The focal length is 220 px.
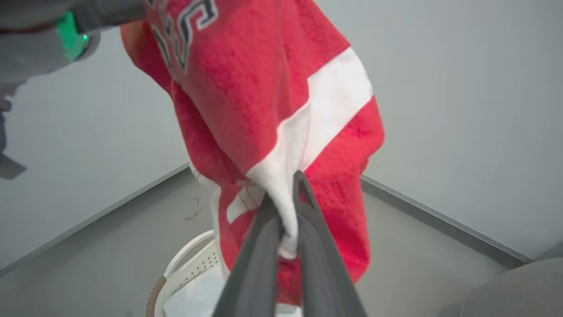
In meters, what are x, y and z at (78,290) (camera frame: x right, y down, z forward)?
(-0.436, 0.285, 0.439)

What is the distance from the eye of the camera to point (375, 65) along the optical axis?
509 mm

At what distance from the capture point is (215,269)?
1.461ft

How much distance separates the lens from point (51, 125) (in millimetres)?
362

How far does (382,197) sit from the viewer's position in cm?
67.6

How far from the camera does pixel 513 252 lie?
20.18 inches

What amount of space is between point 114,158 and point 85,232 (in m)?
0.240

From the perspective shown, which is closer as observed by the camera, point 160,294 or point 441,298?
point 160,294

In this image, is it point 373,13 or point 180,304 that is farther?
point 373,13

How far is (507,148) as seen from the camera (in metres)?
0.432

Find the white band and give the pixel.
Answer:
(316, 110)

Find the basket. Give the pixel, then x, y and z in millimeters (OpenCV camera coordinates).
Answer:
[198,264], at (-160, 205, 411)

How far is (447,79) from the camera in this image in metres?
0.441

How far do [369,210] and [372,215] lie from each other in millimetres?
20

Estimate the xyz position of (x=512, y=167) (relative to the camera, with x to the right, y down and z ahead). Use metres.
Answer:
(0.495, 0.020, 0.441)

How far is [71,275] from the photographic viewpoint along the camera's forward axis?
0.458 m

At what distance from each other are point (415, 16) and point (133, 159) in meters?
0.697

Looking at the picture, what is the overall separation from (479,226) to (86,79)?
0.933 meters

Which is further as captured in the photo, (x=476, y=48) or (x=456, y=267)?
(x=456, y=267)
